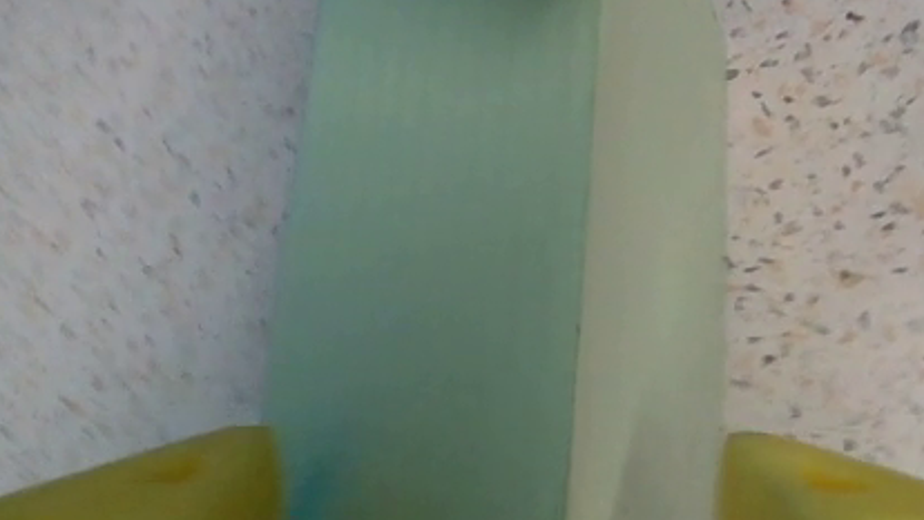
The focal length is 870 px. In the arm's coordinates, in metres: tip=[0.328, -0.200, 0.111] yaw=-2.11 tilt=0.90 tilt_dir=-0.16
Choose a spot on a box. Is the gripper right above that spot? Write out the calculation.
Box: pixel (487, 293)
Where the gripper would land: (498, 476)
Error right in the picture ≈ 0.001 m
Error up in the picture ≈ 0.018 m
Picture right, in the arm's axes = (cos(yaw), sin(yaw)) = (cos(-2.11), sin(-2.11)) = (-0.513, -0.858)
Picture up, in the arm's axes = (-sin(yaw), cos(yaw)) = (0.858, -0.513)
Move = error right × picture right + error up × picture up = 0.001 × (-0.513, -0.858) + 0.018 × (0.858, -0.513) = (0.015, -0.010) m
New position = tip + move = (0.328, -0.200) + (0.015, -0.010) = (0.343, -0.210) m
Distance to move = √(0.015² + (-0.010)²) = 0.018 m
Lined up (within 0.02 m)? 0.018 < 0.02, so yes
